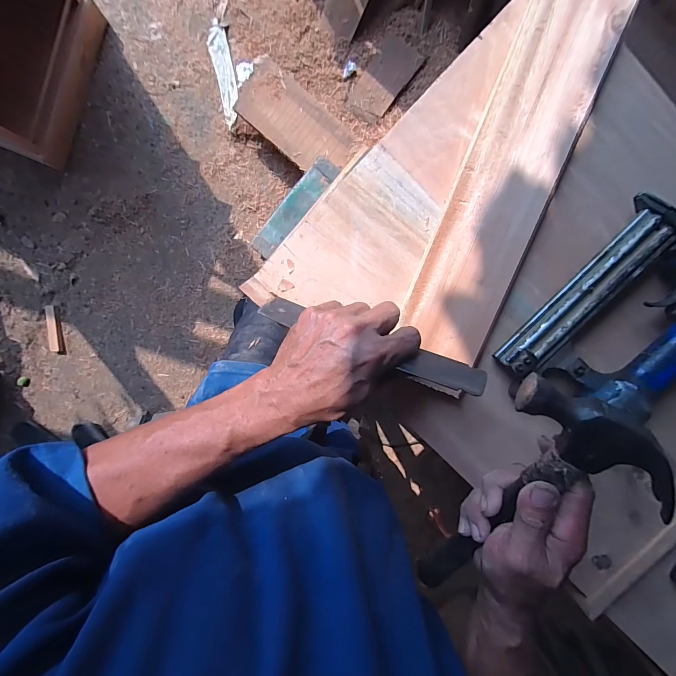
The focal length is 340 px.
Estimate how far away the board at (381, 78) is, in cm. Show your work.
Edges: (408, 44), (354, 113)
True size ≈ 27.9 cm
Size in the image = √((408 - 354)² + (113 - 44)²) = 88 px
Depth = focal length × true size / size in the image = 340 × 27.9 / 88 = 107.8 cm
